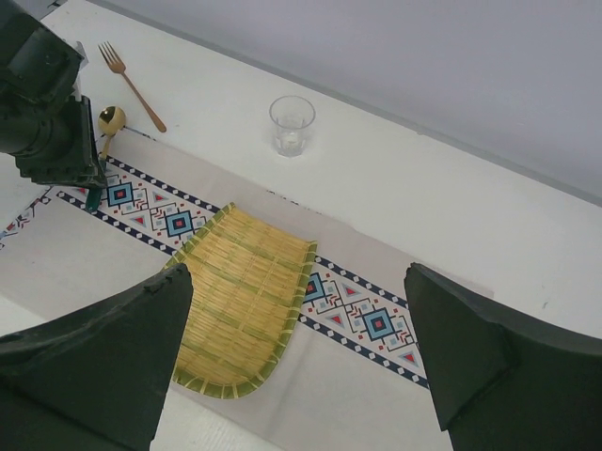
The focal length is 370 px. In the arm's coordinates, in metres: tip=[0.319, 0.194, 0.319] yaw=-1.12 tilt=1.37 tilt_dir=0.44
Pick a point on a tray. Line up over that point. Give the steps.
Tray: at (240, 292)
Where the gripper would land: (280, 368)
Offset right in the picture ≈ -0.051 m
Offset up in the picture ≈ 0.085 m
Picture right, in the arm's axes = (cos(yaw), sin(yaw)) = (cos(-1.12), sin(-1.12)) = (0.436, -0.900)
Picture up, in the arm's axes = (-sin(yaw), cos(yaw)) = (0.900, 0.436)
Move = offset right · picture right + offset up · picture up = -0.051 · (0.436, -0.900) + 0.085 · (0.900, 0.436) = (0.054, 0.083) m
New position = tip + move = (0.319, 0.194) + (0.054, 0.083) = (0.373, 0.277) m
Distance to move = √(0.054² + 0.083²) = 0.099 m
Lined up to begin with (within 0.02 m)? 0.099 ≥ 0.02, so no
